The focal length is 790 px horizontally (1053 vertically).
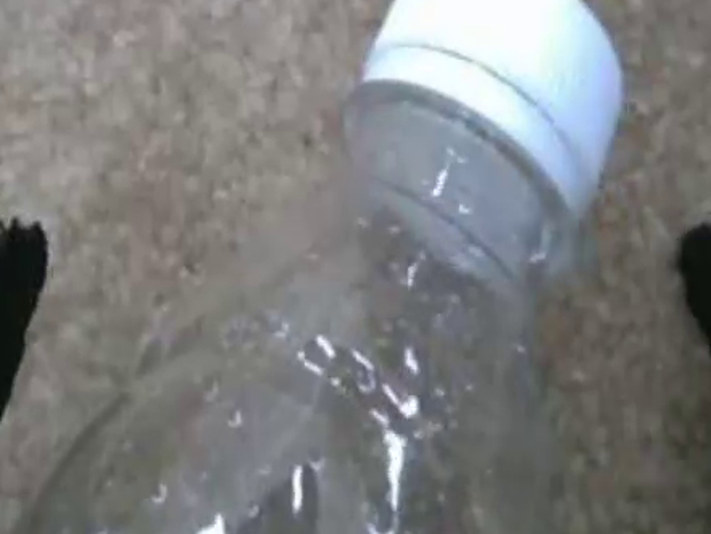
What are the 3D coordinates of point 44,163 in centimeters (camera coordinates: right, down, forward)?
(-5.3, -1.3, 13.0)

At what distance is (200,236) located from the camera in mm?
127

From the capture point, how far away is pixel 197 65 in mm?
133

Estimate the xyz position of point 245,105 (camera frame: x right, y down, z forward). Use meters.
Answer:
(-0.019, -0.020, 0.131)

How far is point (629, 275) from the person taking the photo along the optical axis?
0.123 m

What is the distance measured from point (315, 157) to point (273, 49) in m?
0.017

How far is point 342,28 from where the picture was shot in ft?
0.438

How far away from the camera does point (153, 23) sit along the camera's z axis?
134mm

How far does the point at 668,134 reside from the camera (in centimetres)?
12.7

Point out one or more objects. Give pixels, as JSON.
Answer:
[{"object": "bottle", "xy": [371, 447]}]

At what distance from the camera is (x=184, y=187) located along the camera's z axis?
0.129 metres

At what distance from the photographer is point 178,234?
0.128 meters
